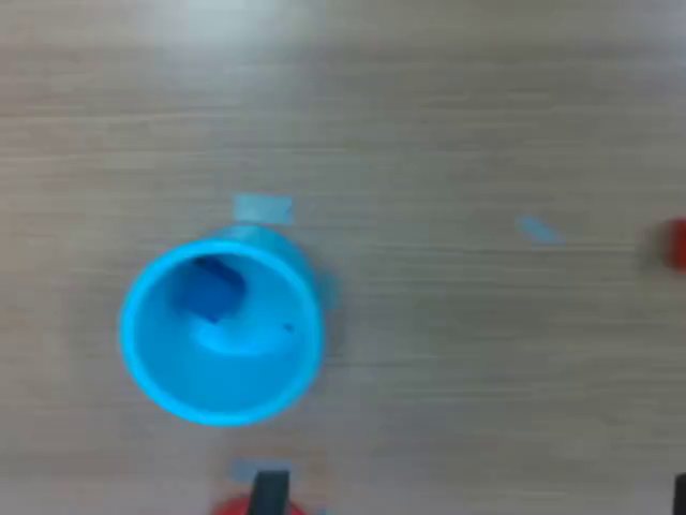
Query: How far does the surface at (513, 41) lie from the point of view of this shot?
Result: around 34.9 centimetres
Query: Depth order question: does the surface at (276, 461) come after the surface at (604, 175) going away from the camera?
Result: yes
Query: Is the camera more than 51 centimetres away from the surface at (416, 332)?
Result: no
